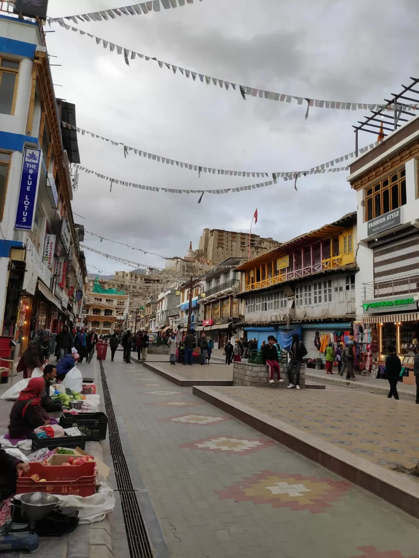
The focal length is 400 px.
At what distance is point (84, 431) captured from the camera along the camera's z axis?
5574mm

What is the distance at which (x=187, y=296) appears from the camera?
58500 mm

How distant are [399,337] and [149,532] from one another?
18328mm

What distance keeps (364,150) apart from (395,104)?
2006mm

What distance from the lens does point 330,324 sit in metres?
24.5

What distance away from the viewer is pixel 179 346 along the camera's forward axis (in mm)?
21953

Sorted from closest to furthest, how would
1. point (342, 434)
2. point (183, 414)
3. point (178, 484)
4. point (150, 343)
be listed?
1. point (178, 484)
2. point (342, 434)
3. point (183, 414)
4. point (150, 343)

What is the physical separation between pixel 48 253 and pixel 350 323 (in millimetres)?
16518

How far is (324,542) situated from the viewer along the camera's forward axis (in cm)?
319

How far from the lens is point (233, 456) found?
5438mm

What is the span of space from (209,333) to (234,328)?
29.2 ft

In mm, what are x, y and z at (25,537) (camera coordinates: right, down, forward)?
(-1186, 1663, 2596)

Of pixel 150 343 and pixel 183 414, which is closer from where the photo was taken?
pixel 183 414

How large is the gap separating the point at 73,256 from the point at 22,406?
3314cm

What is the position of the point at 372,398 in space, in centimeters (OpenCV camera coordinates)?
(452, 332, 1117)

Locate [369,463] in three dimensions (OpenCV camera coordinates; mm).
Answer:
(1829, 2119, 4629)

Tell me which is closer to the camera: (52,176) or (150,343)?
(52,176)

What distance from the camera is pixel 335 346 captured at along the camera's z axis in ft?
74.7

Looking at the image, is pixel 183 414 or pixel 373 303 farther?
pixel 373 303

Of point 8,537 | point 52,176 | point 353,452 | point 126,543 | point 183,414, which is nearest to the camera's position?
point 8,537

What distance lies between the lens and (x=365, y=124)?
21.4m

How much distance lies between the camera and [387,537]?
332 centimetres

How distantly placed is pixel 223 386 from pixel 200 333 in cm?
3765
